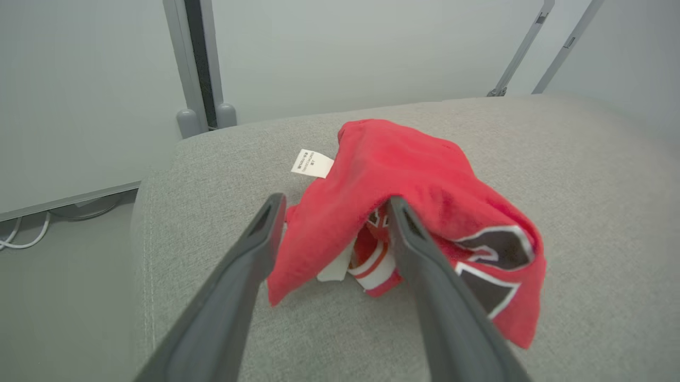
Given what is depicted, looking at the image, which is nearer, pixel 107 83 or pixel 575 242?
pixel 575 242

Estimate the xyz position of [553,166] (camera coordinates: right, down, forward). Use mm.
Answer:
(277, -29, 326)

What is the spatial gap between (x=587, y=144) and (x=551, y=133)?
67 millimetres

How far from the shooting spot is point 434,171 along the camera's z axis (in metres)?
0.14

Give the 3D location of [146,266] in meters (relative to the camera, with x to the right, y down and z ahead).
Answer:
(-0.140, 0.056, 0.186)

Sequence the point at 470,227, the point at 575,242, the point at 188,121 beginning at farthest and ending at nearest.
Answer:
1. the point at 188,121
2. the point at 575,242
3. the point at 470,227

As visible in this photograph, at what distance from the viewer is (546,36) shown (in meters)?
0.88

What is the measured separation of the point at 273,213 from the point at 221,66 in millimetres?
535

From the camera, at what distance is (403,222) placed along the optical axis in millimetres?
91

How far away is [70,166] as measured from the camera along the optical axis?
491mm

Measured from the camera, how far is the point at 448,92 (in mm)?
947

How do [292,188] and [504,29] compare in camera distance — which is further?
[504,29]

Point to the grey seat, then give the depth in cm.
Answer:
(584, 175), 32.9 cm

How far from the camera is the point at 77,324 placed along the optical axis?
0.43 metres

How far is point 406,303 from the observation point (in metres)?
0.18

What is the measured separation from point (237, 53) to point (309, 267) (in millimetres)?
521

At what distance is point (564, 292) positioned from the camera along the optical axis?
0.655ft

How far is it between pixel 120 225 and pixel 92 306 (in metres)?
0.18
